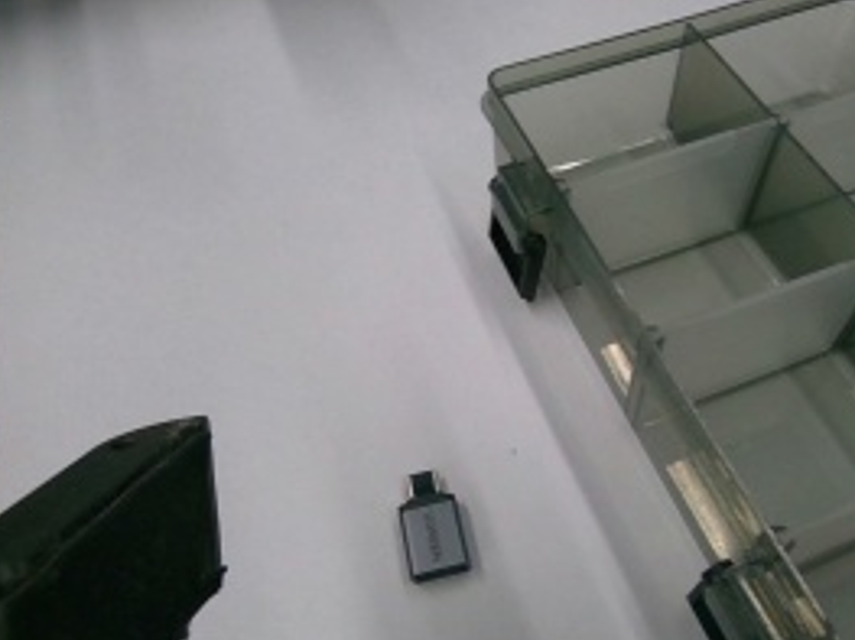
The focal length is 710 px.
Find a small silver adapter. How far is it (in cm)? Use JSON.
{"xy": [434, 534], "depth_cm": 16.8}
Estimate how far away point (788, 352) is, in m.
0.183
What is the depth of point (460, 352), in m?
0.203
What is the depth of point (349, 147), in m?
0.249
